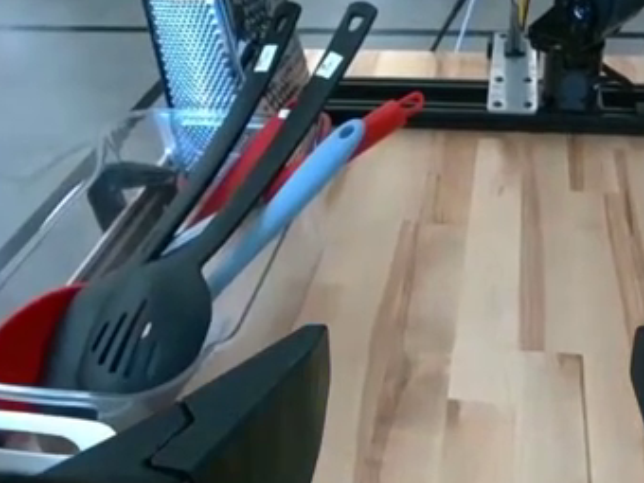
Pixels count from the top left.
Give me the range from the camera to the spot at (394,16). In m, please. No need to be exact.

About 2.90 meters

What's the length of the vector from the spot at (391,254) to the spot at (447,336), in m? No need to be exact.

About 0.10 meters

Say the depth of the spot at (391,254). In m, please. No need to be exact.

About 0.50 meters

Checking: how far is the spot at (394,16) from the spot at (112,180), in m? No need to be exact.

About 2.59 meters

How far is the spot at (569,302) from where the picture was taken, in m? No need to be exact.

About 0.43 meters

